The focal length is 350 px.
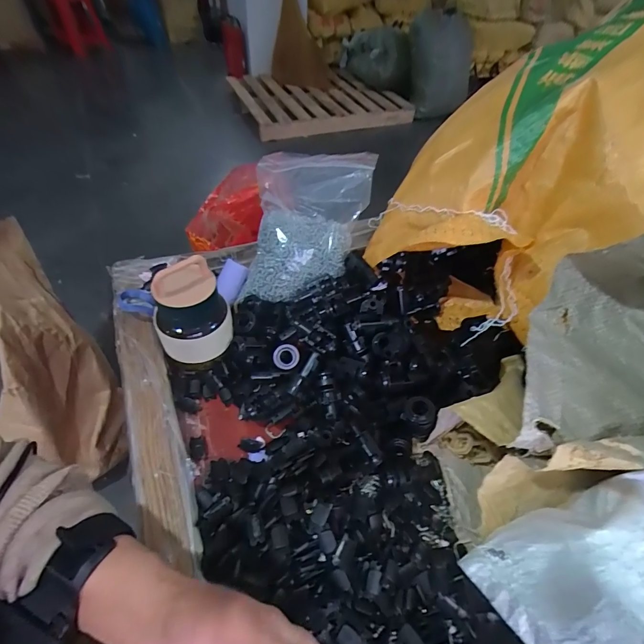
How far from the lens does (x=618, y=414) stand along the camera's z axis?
28.1 centimetres

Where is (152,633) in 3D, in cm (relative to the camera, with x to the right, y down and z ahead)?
(-9.6, 17.6, 20.1)

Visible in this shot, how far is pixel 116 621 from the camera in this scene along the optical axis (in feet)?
0.688

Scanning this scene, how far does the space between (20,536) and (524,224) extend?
549 millimetres

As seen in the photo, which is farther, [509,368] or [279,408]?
[509,368]

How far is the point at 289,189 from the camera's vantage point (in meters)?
0.433

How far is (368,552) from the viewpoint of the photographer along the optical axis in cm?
28.6

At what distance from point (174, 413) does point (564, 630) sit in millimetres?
347

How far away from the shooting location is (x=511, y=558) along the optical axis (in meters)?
0.260

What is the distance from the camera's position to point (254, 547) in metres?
0.283

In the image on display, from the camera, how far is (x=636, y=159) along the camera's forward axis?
0.335 meters

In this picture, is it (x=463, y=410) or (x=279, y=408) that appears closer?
(x=463, y=410)

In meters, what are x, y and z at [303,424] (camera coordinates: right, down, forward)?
(-0.020, 0.107, 0.370)

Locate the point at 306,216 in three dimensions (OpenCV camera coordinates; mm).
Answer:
(-19, -131, 440)

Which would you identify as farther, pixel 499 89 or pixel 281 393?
pixel 499 89

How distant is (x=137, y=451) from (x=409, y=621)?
10.59 inches

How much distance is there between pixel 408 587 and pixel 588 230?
384 millimetres

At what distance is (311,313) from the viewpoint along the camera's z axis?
0.419 metres

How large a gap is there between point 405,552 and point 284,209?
38.3 centimetres

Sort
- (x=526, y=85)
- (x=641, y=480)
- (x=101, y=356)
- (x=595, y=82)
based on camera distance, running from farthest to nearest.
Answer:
(x=101, y=356)
(x=526, y=85)
(x=595, y=82)
(x=641, y=480)

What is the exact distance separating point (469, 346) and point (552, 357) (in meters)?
0.083

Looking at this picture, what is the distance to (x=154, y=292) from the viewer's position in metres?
0.334

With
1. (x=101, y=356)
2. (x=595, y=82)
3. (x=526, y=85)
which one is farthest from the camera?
(x=101, y=356)
